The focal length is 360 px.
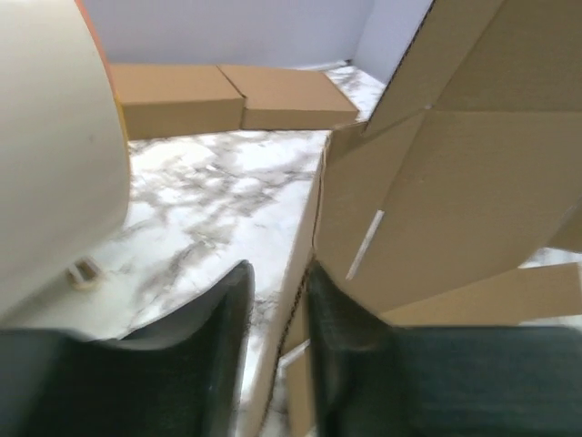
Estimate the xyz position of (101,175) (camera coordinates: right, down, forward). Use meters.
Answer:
(-0.100, -0.025, 0.184)

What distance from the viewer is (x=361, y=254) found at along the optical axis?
23.4cm

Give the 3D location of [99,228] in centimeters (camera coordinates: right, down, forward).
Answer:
(-11.9, 0.3, 21.6)

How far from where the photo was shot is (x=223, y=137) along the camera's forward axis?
1.563 ft

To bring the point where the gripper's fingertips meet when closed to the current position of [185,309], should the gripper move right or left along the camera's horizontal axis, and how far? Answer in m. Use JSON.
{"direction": "left", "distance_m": 0.021}

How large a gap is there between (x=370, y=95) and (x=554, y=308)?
511 mm

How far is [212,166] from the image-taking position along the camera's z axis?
0.430m

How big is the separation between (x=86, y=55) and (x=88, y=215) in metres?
0.084

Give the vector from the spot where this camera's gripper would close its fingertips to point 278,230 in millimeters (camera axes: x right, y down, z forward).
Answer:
(-10, -10, 238)

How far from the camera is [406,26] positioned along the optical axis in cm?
74.4

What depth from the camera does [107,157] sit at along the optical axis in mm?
182

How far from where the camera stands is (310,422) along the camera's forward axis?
253 millimetres

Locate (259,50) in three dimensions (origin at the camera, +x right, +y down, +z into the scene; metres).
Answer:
(-0.061, -0.302, 0.621)

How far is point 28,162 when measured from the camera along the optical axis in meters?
0.146

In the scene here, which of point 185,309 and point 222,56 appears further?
point 222,56

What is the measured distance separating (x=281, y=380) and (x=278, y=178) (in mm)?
247

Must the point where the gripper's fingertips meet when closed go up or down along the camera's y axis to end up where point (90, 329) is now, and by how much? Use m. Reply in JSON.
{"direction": "down", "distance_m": 0.061}

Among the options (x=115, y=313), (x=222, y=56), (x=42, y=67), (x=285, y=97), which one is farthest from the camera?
(x=222, y=56)

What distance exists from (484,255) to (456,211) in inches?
3.65

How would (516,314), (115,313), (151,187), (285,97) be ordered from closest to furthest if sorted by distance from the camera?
(115,313) → (516,314) → (151,187) → (285,97)

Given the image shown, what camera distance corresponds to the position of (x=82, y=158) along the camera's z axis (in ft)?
0.551

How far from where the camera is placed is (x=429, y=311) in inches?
12.64

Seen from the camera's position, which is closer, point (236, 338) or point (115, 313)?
point (236, 338)

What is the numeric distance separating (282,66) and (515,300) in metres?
0.567

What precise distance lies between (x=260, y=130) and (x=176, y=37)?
0.172 meters

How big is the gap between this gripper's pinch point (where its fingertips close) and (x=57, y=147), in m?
0.109

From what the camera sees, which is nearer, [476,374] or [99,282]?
[476,374]
